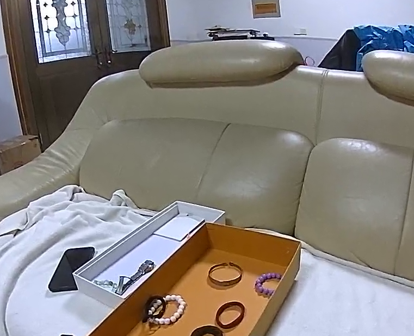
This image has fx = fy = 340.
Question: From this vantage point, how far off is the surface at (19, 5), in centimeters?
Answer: 251.6

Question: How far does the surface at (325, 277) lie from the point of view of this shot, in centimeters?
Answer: 58.5

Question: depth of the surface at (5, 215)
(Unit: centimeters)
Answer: 85.7

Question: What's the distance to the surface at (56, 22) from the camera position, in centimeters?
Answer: 291.1

